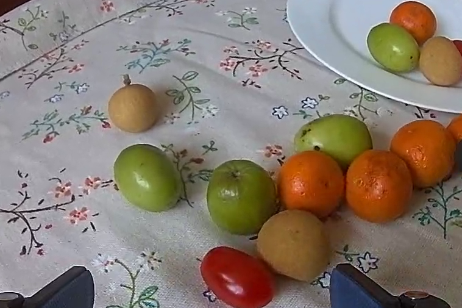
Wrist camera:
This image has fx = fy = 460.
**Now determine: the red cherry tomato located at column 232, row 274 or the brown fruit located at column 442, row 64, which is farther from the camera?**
the brown fruit

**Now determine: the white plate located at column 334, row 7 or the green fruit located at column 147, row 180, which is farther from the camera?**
the white plate

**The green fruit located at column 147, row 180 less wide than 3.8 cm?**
yes

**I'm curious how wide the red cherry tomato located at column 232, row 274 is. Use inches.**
0.8 in

